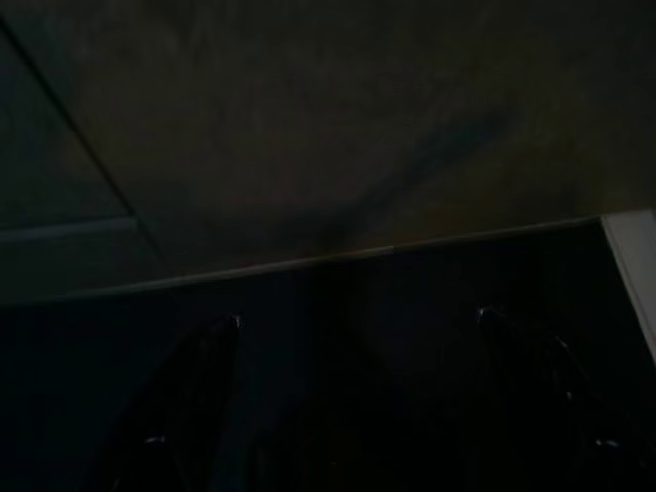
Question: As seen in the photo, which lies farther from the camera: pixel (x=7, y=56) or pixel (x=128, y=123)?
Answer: pixel (x=128, y=123)

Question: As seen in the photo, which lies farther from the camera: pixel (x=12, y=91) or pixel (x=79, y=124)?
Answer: pixel (x=79, y=124)

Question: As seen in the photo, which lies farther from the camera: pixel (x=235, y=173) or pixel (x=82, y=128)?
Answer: pixel (x=235, y=173)

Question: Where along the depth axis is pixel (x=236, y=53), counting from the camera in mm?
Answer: 214

